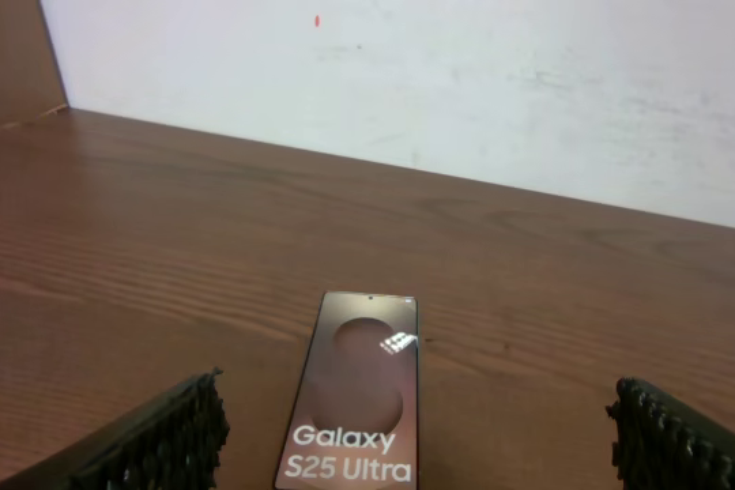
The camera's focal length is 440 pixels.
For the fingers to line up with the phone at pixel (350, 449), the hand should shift 4 centimetres to the left.
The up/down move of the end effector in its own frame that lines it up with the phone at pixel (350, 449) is 14 centimetres down.
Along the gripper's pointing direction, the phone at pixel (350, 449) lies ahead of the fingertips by 10 centimetres.
